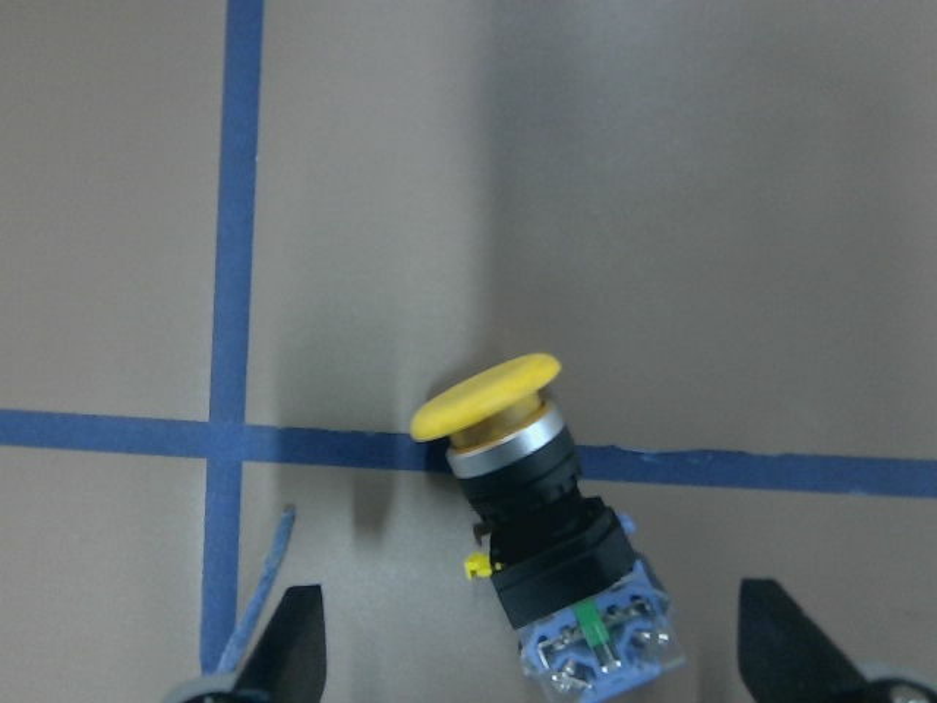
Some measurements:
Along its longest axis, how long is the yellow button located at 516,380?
38 mm
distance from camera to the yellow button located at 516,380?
155 mm
